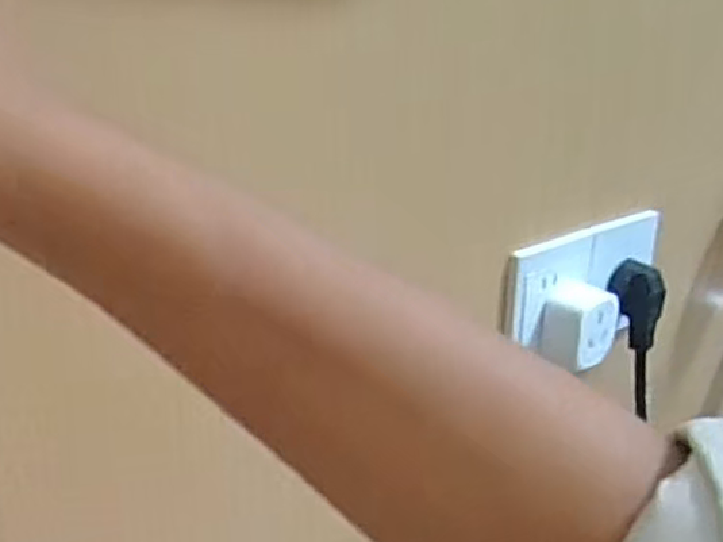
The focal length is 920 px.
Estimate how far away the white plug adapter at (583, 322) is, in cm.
61.1
